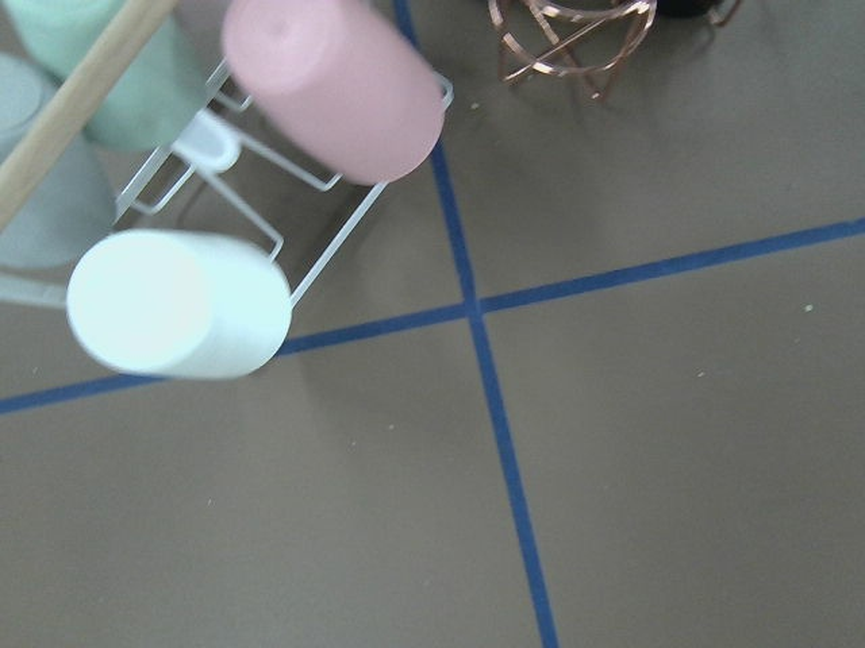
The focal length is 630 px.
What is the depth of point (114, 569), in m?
0.407
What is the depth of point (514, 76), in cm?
39.5
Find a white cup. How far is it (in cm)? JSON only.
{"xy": [176, 304], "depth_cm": 24.0}
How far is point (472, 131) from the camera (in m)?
0.399
